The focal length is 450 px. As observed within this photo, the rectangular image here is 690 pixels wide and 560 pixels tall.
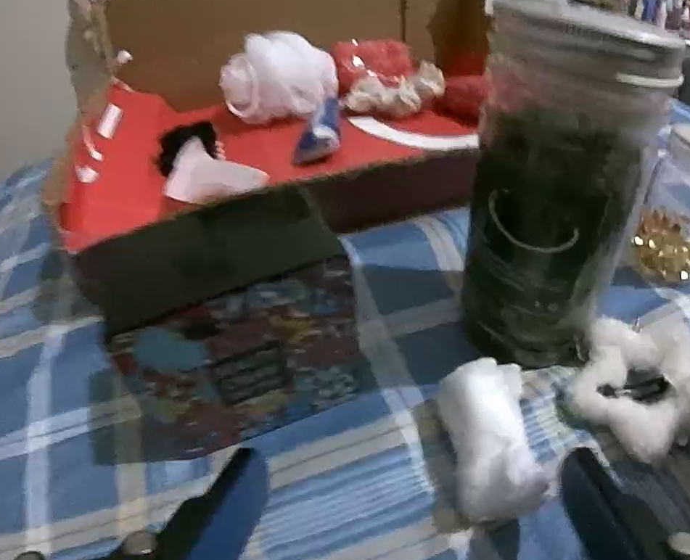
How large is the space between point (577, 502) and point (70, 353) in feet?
0.689

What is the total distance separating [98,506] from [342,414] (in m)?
0.097

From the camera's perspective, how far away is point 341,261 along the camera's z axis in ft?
0.369

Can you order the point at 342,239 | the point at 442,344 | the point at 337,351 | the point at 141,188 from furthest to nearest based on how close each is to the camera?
the point at 141,188 > the point at 342,239 > the point at 442,344 > the point at 337,351

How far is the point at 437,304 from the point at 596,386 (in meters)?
0.075

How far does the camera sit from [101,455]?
0.141m

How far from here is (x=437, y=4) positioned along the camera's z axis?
39.2cm

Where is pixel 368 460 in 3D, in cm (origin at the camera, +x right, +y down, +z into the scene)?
(0.7, 5.8, 13.6)

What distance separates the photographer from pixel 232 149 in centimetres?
31.2

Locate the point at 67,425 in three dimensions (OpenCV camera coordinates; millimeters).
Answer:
(-118, 54, 152)

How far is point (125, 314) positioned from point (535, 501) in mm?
121

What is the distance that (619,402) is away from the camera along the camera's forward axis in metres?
0.130

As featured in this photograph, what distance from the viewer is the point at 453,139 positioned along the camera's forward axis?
0.997 ft

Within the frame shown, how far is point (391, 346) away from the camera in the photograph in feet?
0.565

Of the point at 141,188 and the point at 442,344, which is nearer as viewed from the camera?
the point at 442,344

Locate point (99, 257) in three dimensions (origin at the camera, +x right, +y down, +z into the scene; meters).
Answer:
(-0.112, -0.013, 0.180)

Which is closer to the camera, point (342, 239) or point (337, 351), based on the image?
point (337, 351)

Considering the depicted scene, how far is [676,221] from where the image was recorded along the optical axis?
17.1 centimetres

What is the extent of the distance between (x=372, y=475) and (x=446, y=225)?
13.5 centimetres

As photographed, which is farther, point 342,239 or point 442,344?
point 342,239

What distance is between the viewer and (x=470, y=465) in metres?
0.115

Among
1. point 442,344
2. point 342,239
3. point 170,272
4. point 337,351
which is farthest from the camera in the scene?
point 342,239

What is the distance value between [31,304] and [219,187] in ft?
0.426
